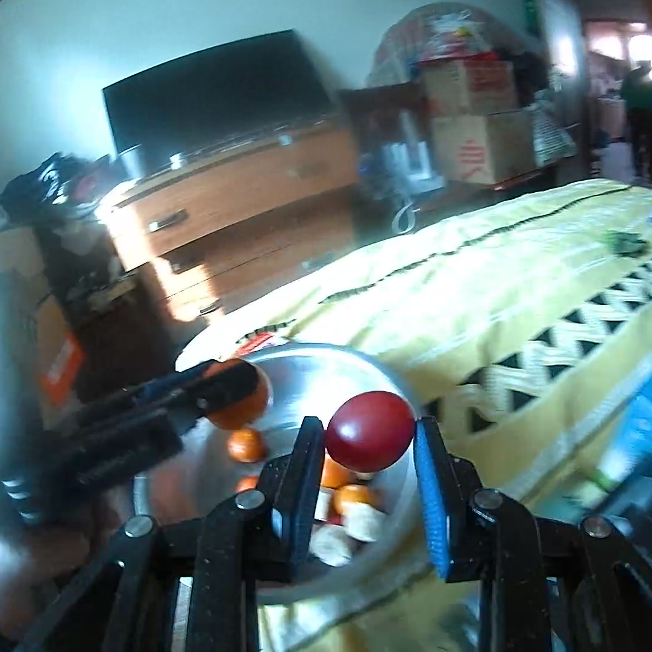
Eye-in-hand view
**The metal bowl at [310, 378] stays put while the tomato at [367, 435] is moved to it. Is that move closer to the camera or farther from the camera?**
Farther.

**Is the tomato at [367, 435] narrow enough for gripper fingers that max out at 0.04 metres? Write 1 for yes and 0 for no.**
1

